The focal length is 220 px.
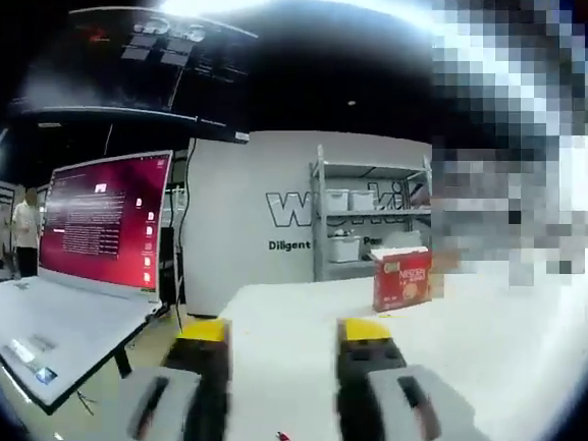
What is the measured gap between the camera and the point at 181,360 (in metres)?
0.063

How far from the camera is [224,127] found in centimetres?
36.8

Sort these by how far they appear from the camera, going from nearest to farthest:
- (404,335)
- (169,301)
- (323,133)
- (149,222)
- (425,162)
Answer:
(149,222), (404,335), (169,301), (425,162), (323,133)

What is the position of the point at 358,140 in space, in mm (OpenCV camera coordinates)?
(986, -1231, 3022)

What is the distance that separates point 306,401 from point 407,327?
1.081ft

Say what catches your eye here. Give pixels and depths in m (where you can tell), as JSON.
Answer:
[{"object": "tiny red scrap", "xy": [284, 440]}, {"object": "large red screen", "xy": [104, 220], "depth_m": 0.251}, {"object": "metal shelf", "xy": [369, 214], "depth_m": 2.265}, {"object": "red coffee box", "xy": [402, 281], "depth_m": 0.559}, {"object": "white table", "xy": [481, 352]}]

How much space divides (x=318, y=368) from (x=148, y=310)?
0.287m

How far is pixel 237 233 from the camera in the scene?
263.6 centimetres

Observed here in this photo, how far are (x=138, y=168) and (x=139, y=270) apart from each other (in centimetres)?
16.8

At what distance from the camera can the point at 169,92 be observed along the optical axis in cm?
29.4

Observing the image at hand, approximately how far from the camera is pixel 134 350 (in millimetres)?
1283

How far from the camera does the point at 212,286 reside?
2545 mm

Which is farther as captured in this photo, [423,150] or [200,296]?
[423,150]

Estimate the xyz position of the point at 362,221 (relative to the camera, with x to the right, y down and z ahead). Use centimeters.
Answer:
(94.6, 1.3, 287.4)

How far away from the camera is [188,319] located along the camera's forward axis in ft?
7.531

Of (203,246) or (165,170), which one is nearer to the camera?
(165,170)

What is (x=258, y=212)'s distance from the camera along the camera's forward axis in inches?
109.39

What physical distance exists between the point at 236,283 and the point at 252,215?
0.910m
